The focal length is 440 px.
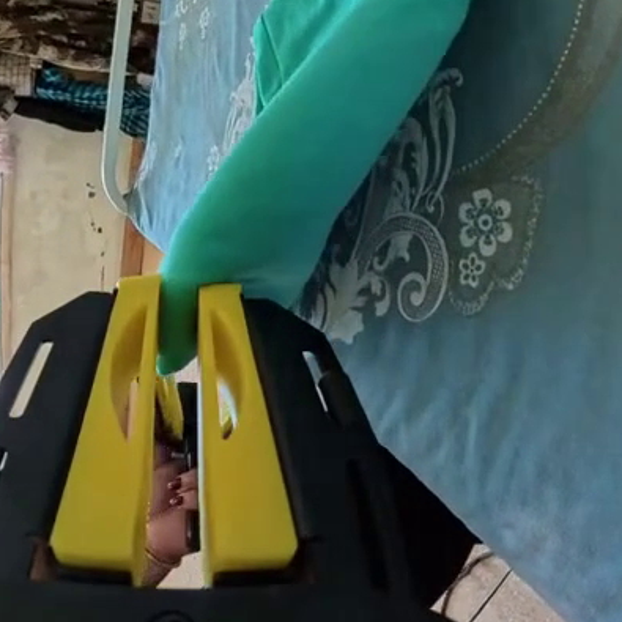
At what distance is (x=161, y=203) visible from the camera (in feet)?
2.40

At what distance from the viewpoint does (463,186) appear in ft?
0.81

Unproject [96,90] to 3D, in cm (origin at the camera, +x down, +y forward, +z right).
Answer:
(-111.0, 183.2, -100.5)

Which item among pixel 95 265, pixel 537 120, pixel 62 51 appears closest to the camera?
pixel 537 120

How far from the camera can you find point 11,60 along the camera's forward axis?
4.713 ft

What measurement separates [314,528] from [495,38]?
258 mm

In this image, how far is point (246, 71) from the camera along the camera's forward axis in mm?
473

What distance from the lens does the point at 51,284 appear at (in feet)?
8.81

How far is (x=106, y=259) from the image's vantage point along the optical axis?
280.8 cm

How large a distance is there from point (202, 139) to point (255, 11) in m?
0.20

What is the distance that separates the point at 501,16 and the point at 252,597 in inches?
10.96

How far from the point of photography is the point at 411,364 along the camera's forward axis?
272mm

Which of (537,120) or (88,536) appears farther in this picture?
(537,120)

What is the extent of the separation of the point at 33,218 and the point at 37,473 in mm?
3016

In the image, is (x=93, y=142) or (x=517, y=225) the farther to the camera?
(x=93, y=142)

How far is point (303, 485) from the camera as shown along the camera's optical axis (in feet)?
0.23

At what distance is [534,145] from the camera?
20.8cm

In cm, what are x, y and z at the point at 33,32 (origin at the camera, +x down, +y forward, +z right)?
(-122.7, 139.8, -111.3)

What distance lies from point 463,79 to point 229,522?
262 millimetres

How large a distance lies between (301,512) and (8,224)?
3072 mm

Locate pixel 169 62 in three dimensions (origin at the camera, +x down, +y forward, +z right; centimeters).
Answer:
(-46.9, 71.7, -24.1)

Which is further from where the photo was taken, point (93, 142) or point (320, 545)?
point (93, 142)

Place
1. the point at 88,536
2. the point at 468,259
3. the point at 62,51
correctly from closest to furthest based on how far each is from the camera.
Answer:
the point at 88,536 < the point at 468,259 < the point at 62,51
